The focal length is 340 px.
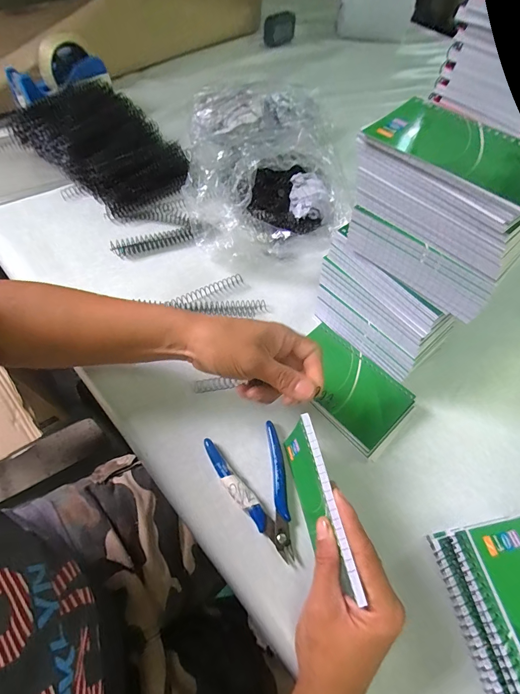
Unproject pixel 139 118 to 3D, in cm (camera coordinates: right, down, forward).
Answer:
(-19.3, -36.6, 54.9)

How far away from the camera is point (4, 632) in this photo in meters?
0.205

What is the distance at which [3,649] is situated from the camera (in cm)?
20.1

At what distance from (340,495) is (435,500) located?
5.52 inches

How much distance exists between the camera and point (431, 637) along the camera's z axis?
269 millimetres

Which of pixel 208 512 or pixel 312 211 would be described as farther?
pixel 312 211

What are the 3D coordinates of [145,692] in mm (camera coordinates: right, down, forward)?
(-104, 313, 312)

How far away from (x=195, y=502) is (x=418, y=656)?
210 mm

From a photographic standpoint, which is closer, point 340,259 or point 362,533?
point 362,533

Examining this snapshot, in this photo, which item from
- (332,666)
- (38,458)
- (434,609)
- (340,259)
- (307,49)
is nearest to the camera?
(332,666)

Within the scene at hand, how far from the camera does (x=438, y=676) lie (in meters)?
0.256

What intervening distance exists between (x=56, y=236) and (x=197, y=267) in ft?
0.651

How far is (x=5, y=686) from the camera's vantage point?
192mm

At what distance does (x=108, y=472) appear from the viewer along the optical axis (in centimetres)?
43.7

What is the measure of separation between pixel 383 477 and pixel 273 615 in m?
0.155

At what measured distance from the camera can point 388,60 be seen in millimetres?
875

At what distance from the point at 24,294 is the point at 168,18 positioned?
75.1 centimetres

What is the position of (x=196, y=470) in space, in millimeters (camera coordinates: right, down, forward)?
(-60, 117, 325)

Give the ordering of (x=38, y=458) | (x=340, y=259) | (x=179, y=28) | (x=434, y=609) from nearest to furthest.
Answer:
(x=434, y=609) < (x=340, y=259) < (x=179, y=28) < (x=38, y=458)

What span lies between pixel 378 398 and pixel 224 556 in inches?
8.31

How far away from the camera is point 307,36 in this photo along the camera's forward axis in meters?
0.869

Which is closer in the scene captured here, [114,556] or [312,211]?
[114,556]

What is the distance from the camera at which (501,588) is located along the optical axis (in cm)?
25.4
